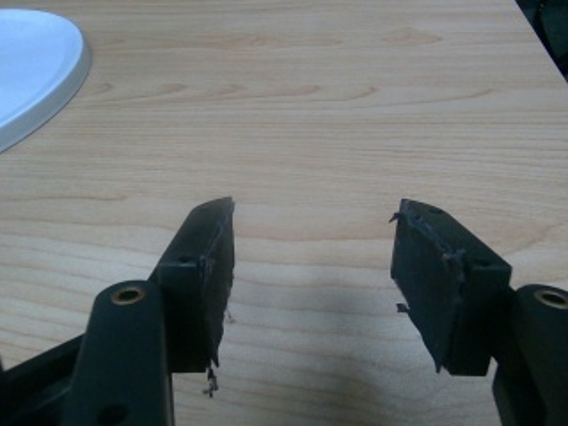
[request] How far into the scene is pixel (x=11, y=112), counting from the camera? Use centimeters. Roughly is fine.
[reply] About 22 cm.
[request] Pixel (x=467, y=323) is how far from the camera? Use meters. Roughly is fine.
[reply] Looks like 0.07 m.
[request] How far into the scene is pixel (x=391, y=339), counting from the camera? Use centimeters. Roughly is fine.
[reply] About 13 cm.
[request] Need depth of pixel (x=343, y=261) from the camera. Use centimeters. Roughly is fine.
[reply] Around 15 cm.
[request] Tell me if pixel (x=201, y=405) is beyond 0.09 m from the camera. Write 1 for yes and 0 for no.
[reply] 1
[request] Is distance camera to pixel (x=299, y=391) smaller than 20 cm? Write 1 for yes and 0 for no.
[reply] 1
